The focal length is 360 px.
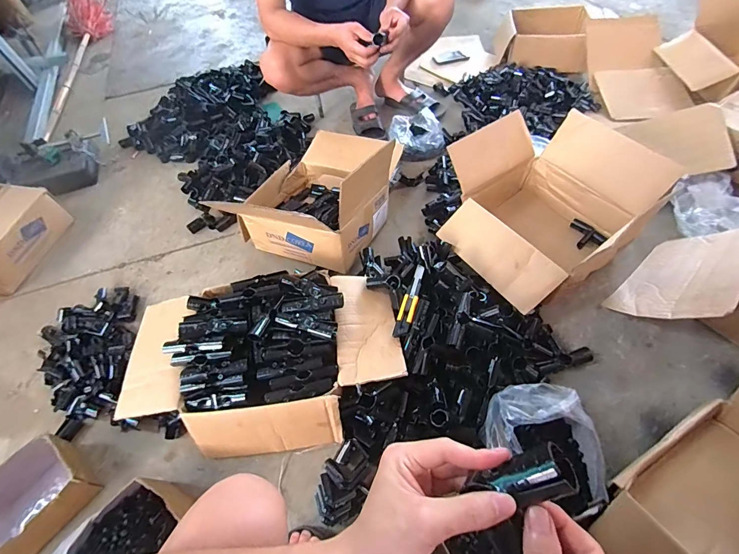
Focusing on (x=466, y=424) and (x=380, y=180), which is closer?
(x=466, y=424)

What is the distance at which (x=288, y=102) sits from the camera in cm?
158.3

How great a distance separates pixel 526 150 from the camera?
103.3 centimetres

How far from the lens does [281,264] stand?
106.7 centimetres

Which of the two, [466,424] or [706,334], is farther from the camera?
[706,334]

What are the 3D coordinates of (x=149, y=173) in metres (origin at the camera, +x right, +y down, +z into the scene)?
(-0.835, -0.391, 1.368)

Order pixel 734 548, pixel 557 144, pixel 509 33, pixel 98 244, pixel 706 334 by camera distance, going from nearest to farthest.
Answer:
pixel 734 548
pixel 706 334
pixel 557 144
pixel 98 244
pixel 509 33

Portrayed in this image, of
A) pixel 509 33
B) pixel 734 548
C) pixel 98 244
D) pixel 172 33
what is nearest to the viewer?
pixel 734 548

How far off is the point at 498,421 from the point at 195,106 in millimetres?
1548

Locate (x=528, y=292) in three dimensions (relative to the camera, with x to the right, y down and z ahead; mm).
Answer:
(371, 36, 852)

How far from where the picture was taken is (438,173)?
3.952 feet

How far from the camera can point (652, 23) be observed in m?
1.551

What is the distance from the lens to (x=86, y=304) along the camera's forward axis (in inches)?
39.16

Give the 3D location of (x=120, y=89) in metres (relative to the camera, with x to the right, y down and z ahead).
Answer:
(-1.251, -0.938, 1.810)

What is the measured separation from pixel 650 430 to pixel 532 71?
136.9 centimetres

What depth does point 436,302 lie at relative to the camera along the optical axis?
2.764 feet

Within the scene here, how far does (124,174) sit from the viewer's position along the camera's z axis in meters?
1.394

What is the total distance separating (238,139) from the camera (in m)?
1.234

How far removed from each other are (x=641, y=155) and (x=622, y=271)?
0.992ft

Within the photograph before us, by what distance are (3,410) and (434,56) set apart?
2.042 metres

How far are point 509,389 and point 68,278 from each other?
3.981 feet

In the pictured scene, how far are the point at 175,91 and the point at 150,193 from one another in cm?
50.3
